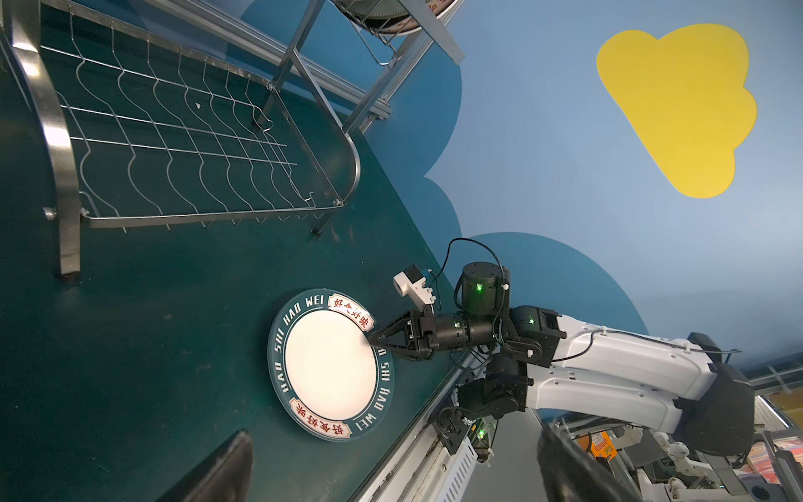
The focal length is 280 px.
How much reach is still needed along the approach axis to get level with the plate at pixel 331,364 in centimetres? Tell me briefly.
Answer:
The plate at pixel 331,364: 23.5 centimetres.
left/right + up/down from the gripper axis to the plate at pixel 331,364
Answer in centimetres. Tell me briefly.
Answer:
Move 8.5 centimetres left and 18.5 centimetres down.
